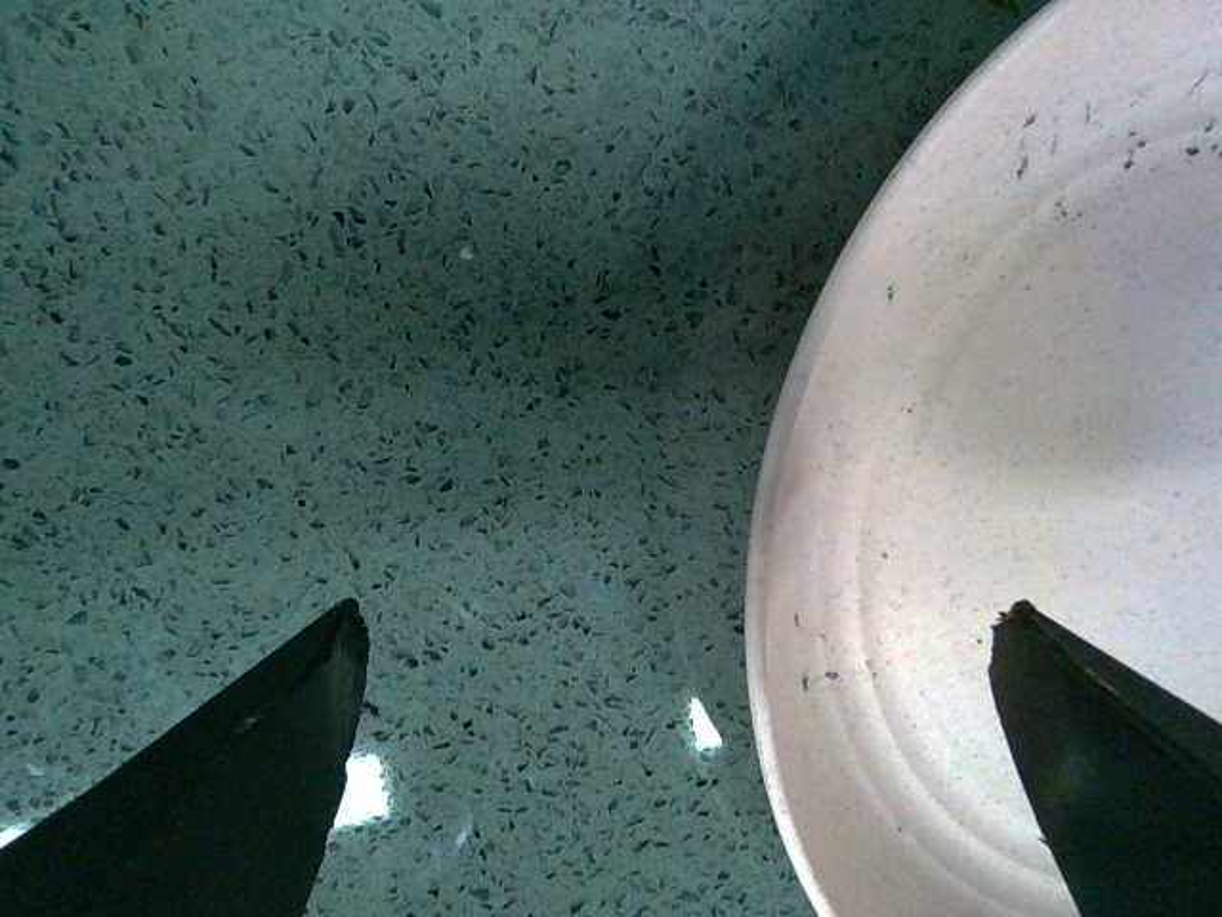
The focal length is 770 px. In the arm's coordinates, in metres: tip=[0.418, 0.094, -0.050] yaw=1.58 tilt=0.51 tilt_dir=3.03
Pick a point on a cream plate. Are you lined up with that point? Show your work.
Cream plate: at (999, 421)
Going straight down, the gripper lands at: (641, 580)
Offset right in the image ≈ 0.066 m
Offset up in the image ≈ 0.030 m
Image right, in the arm's axes = (cos(yaw), sin(yaw)) = (cos(1.58), sin(1.58)) = (-0.009, 1.000)
Image up, in the arm's axes = (-sin(yaw), cos(yaw)) = (-1.000, -0.009)
Move = offset right × image right + offset up × image up = 0.066 × (-0.009, 1.000) + 0.030 × (-1.000, -0.009) = (-0.031, 0.066) m
Target = tip + move = (0.418, 0.094) + (-0.031, 0.066) = (0.387, 0.160) m
Length of the move = √((-0.031)² + 0.066²) = 0.073 m
Lined up (within 0.02 m)? 0.073 ≥ 0.02, so no
